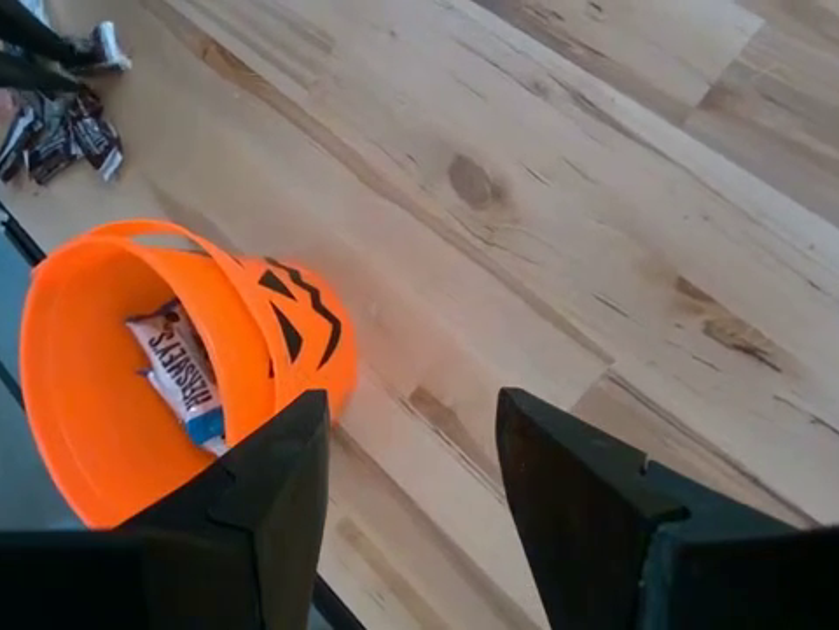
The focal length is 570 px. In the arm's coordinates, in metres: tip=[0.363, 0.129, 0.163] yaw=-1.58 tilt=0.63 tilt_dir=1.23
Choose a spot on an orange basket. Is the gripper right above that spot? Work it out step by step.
Orange basket: pixel (121, 455)
Going straight down, the gripper lands at: (610, 304)
Offset right in the picture ≈ -0.220 m
Offset up in the picture ≈ -0.089 m
Picture right, in the arm's axes = (cos(yaw), sin(yaw)) = (cos(-1.58), sin(-1.58)) = (-0.009, -1.000)
Picture up, in the arm's axes = (-sin(yaw), cos(yaw)) = (1.000, -0.009)
Move = offset right × picture right + offset up × picture up = -0.220 × (-0.009, -1.000) + (-0.089) × (1.000, -0.009) = (-0.087, 0.221) m
Target = tip + move = (0.363, 0.129) + (-0.087, 0.221) = (0.276, 0.350) m
Distance to move = √((-0.087)² + 0.221²) = 0.238 m
Lined up (within 0.02 m)? 0.238 ≥ 0.02, so no
